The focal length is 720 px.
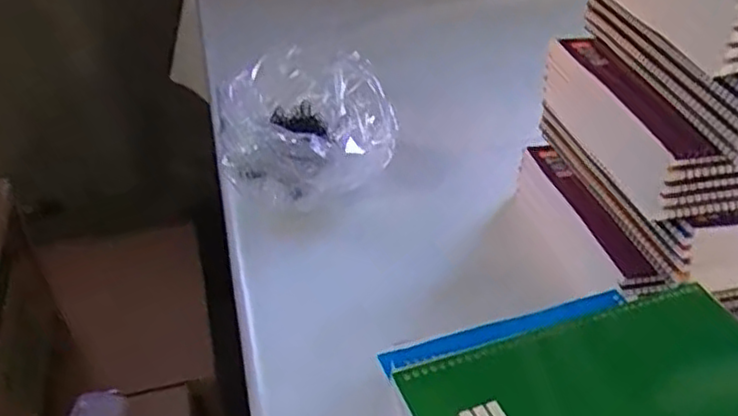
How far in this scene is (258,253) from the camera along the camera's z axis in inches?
27.49

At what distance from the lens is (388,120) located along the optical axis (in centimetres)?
73.7

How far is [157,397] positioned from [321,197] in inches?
17.92

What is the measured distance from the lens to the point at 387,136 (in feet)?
2.398

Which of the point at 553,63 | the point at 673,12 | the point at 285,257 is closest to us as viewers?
the point at 673,12

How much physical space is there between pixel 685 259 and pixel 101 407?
2.429 feet

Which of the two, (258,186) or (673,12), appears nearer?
(673,12)

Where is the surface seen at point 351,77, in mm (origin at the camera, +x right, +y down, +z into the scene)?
(-18, -133, 732)

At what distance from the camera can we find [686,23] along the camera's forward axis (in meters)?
0.557

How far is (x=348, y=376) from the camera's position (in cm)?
53.7

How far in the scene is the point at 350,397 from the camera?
52.4 centimetres

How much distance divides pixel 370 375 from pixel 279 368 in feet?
0.265

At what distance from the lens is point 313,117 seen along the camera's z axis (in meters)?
0.794

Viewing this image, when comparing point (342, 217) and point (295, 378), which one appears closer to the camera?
point (295, 378)

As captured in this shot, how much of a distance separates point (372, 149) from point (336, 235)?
94mm

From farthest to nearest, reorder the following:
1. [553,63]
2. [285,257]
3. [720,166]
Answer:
[285,257], [553,63], [720,166]

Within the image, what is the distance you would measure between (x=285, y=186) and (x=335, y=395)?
0.791 feet

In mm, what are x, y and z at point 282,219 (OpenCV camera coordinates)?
(-85, 11, 703)

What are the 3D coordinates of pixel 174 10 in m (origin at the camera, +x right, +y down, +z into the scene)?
(-0.307, -0.311, 1.135)

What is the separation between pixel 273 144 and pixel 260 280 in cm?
13.4

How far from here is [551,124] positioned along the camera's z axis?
2.251 feet

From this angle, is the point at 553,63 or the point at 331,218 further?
the point at 331,218

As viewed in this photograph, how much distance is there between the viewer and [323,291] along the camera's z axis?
0.744 m
